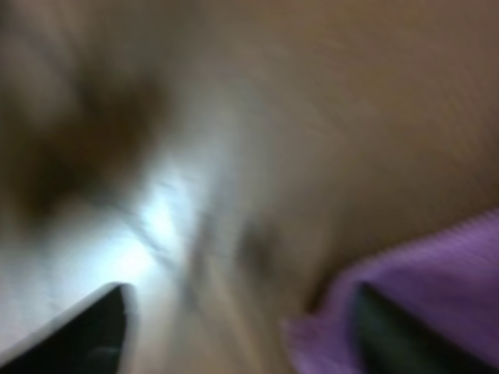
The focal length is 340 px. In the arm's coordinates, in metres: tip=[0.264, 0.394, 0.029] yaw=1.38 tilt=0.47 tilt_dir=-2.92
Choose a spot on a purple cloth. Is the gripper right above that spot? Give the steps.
Purple cloth: at (477, 278)
Where the gripper would land: (254, 275)
Error right in the picture ≈ 0.077 m
Error up in the picture ≈ 0.004 m
Picture right, in the arm's axes = (cos(yaw), sin(yaw)) = (cos(1.38), sin(1.38)) = (0.190, 0.982)
Picture up, in the arm's axes = (-sin(yaw), cos(yaw)) = (-0.982, 0.190)
Move = error right × picture right + error up × picture up = 0.077 × (0.190, 0.982) + 0.004 × (-0.982, 0.190) = (0.011, 0.076) m
Target = tip + move = (0.264, 0.394) + (0.011, 0.076) = (0.275, 0.470) m
Length of the move = √(0.011² + 0.076²) = 0.077 m
Lined up (within 0.02 m)? 0.077 ≥ 0.02, so no
